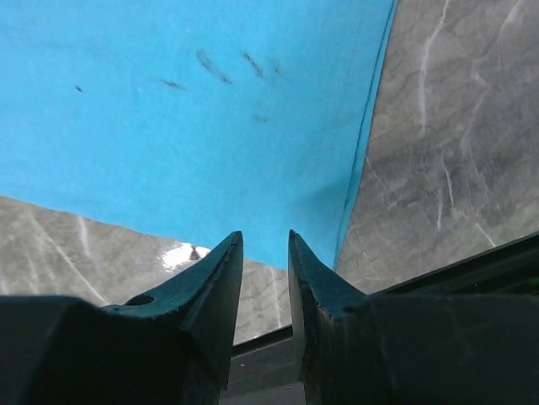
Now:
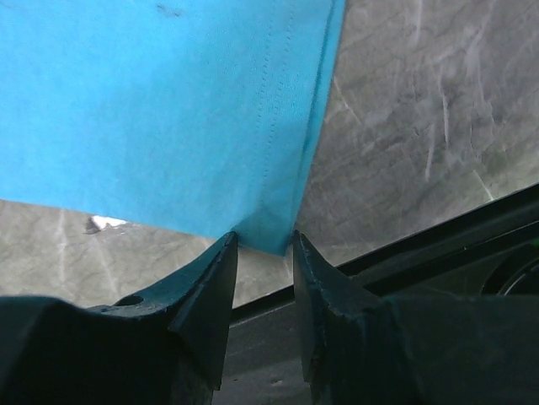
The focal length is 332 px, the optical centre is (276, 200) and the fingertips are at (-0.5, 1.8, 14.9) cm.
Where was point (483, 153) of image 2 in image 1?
[482, 210]
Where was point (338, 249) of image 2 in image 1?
[372, 280]
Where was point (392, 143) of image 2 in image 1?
[410, 202]
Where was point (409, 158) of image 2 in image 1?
[424, 213]
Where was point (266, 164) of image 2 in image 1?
[318, 215]
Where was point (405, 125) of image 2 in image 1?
[419, 189]
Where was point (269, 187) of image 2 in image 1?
[319, 231]
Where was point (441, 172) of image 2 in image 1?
[450, 224]
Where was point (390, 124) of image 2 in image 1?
[407, 188]
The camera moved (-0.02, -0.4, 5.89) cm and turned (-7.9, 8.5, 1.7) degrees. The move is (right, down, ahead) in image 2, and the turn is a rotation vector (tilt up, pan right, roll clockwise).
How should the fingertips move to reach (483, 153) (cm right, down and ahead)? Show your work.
In image 1: (482, 210)
Lens distortion: small
Without the rotation = (482, 210) rotated by (7.9, -8.5, -1.7) degrees = (420, 160)
Shift in x = 420 - 483 = -63 px
Pixels from centre = 420 - 276 = 144 px
Depth = (focal length · move right - pixels from centre · move ahead) / shift = (332 · (-0.02) - 144 · 5.89) / (-63) = (-6.64 - 848.16) / (-63) = -854.8 / (-63) = 13.6 cm
Right of the camera = (x - centre x) · depth / focal length = (483 - 276) · 13.6 / 332 = 8.5 cm
Down from the camera = (y - centre y) · depth / focal length = (153 - 200) · 13.6 / 332 = -1.9 cm
Offset = (right, down, depth) - fingertips = (8.5, -1.9, 13.6) - (-0.5, 1.8, 14.9) = (9.0, -3.7, -1.3) cm
Would closing now pinch that exact spot? no
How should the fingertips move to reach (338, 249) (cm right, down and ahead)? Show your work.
In image 1: (372, 280)
Lens distortion: small
Without the rotation = (372, 280) rotated by (7.9, -8.5, -1.7) degrees = (320, 229)
Shift in y = 229 - 249 = -20 px
Pixels from centre = 229 - 200 = 29 px
Depth = (focal length · move down - pixels from centre · move ahead) / shift = (332 · (-0.4) - 29 · 5.89) / (-20) = (-132.8 - 170.81) / (-20) = -303.61 / (-20) = 15.2 cm
Right of the camera = (x - centre x) · depth / focal length = (338 - 276) · 15.2 / 332 = 2.8 cm
Down from the camera = (y - centre y) · depth / focal length = (249 - 200) · 15.2 / 332 = 2.2 cm
Offset = (right, down, depth) - fingertips = (2.8, 2.2, 15.2) - (-0.5, 1.8, 14.9) = (3.3, 0.4, 0.3) cm
Would closing now pinch that exact spot? maybe
